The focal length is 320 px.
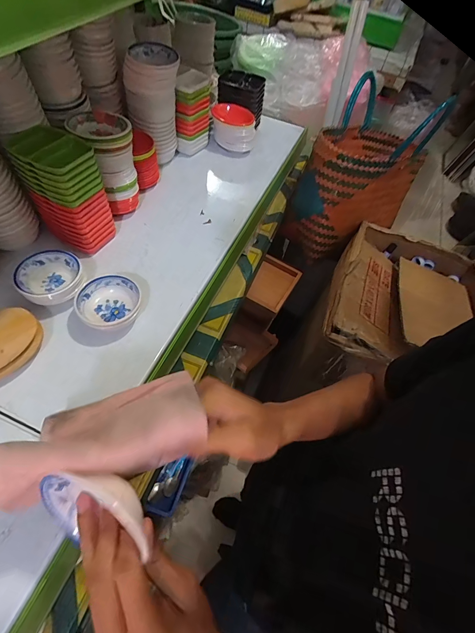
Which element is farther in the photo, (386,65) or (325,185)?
(386,65)

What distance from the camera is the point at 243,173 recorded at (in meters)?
0.742

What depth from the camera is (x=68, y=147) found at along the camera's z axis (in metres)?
0.443

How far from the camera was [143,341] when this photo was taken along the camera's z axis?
46.1 centimetres

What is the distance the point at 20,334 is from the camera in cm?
40.9

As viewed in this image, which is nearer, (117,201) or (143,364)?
(143,364)

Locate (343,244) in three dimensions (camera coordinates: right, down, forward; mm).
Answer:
(283, -192, 850)

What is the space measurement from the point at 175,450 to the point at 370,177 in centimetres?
71.7

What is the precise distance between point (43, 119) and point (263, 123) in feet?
1.636

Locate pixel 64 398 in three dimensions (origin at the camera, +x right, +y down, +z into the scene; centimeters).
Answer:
(-22.2, 10.5, 41.0)

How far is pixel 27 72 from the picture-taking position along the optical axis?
432mm

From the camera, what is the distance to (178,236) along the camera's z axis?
1.888 ft

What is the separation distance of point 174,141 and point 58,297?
1.370 ft

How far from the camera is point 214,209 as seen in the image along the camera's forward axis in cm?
64.3

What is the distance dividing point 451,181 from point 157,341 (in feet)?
8.494

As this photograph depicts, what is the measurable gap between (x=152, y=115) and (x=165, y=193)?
0.139m

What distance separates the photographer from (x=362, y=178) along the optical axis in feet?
2.330

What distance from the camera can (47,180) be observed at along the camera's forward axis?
16.78 inches

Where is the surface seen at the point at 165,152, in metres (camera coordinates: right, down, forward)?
(-0.150, -0.343, 0.669)

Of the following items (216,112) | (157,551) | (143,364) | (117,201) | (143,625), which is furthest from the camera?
(216,112)

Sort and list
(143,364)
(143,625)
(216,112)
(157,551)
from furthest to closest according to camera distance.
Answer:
(216,112) → (143,364) → (157,551) → (143,625)

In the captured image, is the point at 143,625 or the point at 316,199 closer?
the point at 143,625

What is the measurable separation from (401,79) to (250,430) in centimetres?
189.7
